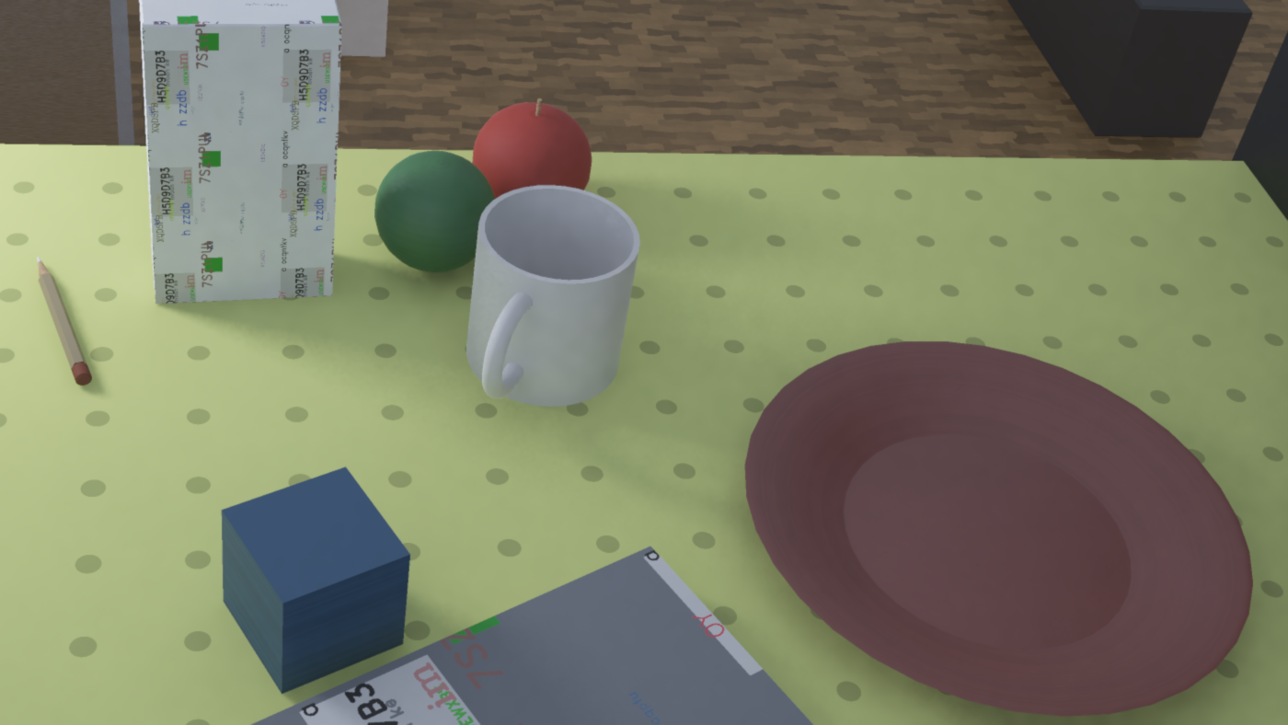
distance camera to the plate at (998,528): 88.7 cm.
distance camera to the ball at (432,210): 93.8 cm.
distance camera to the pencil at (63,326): 89.6 cm.
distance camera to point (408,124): 262.9 cm.
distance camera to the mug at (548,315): 87.4 cm.
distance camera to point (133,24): 272.9 cm.
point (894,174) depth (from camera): 112.6 cm.
